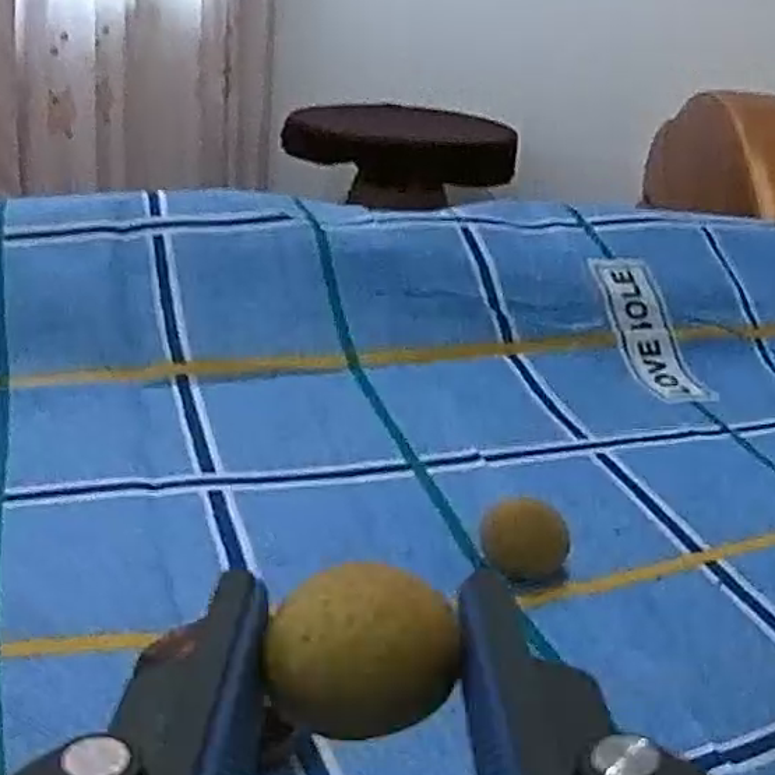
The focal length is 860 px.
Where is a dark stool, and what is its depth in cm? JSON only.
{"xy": [405, 155], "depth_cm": 200.9}
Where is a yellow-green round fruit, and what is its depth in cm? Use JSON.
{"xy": [359, 652], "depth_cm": 10.4}
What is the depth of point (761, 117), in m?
1.344
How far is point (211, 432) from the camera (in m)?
0.330
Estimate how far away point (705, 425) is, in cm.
36.7
